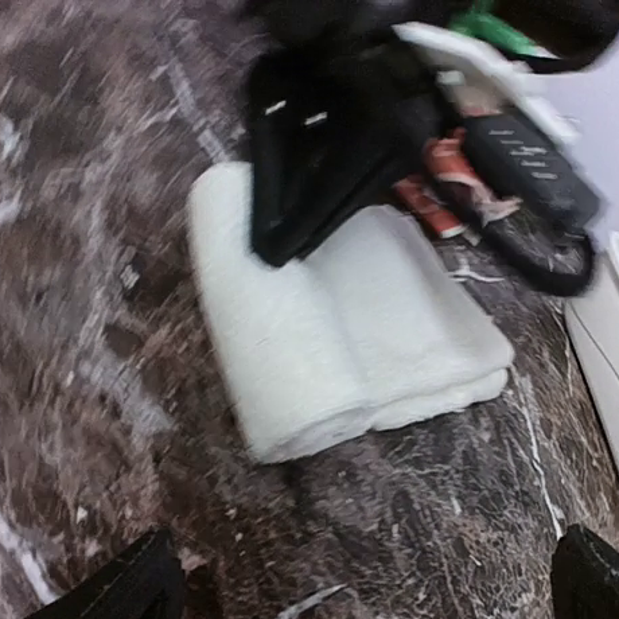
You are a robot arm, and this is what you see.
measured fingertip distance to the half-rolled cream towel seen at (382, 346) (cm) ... 13
